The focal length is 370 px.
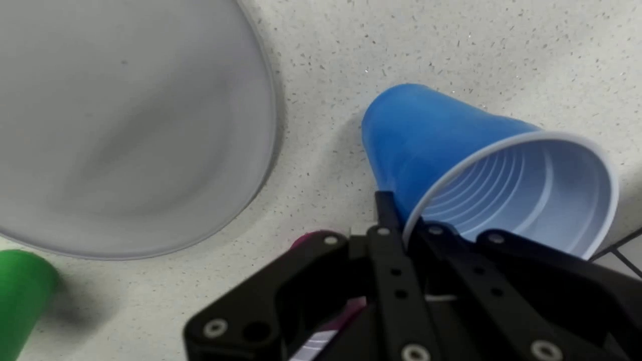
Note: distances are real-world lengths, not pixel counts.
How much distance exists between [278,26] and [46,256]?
27.8 cm

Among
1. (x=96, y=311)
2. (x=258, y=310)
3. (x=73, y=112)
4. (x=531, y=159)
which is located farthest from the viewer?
(x=96, y=311)

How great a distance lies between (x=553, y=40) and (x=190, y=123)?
0.262 meters

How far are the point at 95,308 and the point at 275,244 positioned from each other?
0.616 feet

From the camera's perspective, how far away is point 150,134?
264mm

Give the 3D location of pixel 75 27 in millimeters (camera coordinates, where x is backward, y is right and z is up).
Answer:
(-226, -153, 94)

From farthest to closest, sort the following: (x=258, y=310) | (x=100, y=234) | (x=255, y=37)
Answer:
(x=100, y=234) → (x=255, y=37) → (x=258, y=310)

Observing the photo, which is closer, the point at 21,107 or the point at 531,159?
the point at 531,159

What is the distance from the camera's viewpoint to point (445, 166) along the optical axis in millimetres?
133

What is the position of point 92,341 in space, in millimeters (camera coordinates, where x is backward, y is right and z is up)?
(-377, -237, -165)

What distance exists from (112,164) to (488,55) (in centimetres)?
28.5

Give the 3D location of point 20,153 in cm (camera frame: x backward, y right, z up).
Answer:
(-26.5, -21.8, 2.0)

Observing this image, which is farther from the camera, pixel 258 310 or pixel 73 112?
pixel 73 112

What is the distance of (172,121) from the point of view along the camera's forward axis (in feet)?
0.855

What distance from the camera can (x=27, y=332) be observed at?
0.928 ft

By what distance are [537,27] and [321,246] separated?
0.236m

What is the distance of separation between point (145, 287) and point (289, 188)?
173 millimetres

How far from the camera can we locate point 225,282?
35.2 centimetres

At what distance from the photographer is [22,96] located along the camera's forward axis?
245 mm

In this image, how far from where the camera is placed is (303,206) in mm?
314

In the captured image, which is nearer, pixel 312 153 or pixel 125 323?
pixel 312 153

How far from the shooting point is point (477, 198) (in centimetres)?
20.3

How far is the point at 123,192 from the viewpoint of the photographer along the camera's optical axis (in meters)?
0.286
